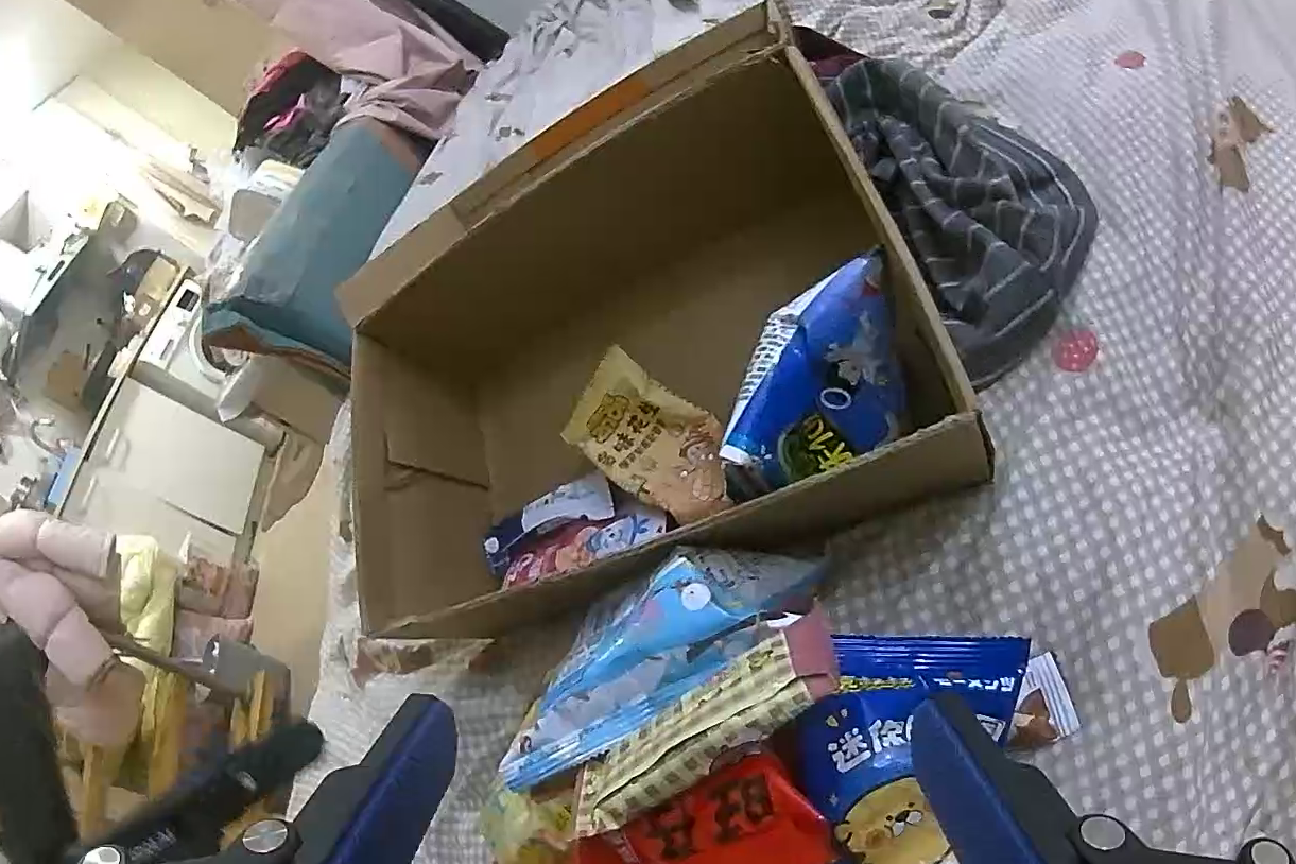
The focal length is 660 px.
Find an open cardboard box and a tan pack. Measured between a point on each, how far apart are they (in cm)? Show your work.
Open cardboard box: pixel (933, 341), depth ≈ 18.7 cm
Tan pack: pixel (646, 442), depth ≈ 32.0 cm
Difference in the image plane ≈ 9.7 cm
Depth difference = 32.0 - 18.7 = 13.3 cm
Straight-line distance = √(difference in the image plane² + depth difference²) = √(9.7² + 13.3²) = 16.5 cm
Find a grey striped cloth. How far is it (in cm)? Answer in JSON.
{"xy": [975, 192], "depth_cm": 24.6}
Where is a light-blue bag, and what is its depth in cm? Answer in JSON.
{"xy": [657, 649], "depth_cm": 19.9}
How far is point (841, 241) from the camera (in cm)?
30.0
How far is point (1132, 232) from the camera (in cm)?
22.3
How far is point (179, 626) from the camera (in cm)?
174.9
